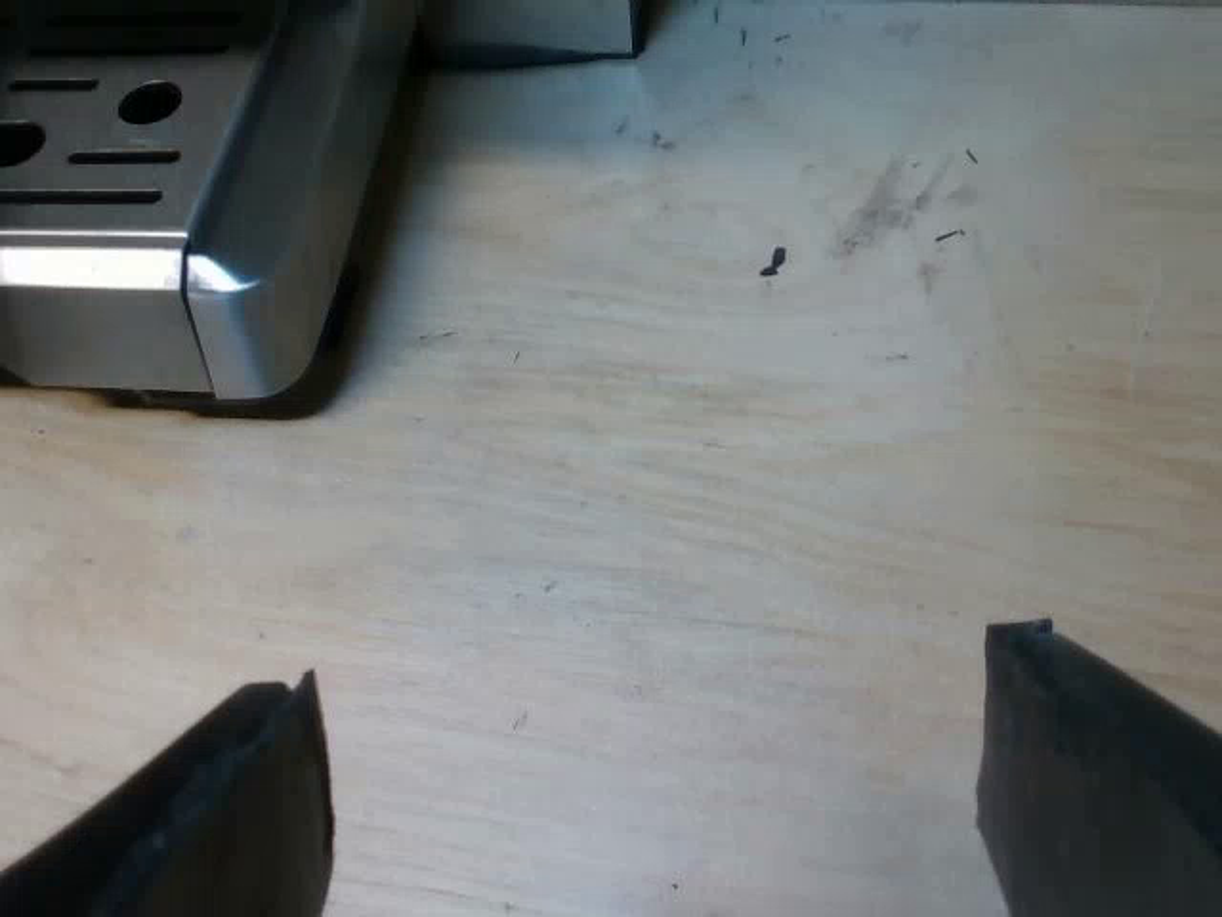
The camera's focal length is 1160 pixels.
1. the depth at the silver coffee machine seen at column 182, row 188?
12.9 inches
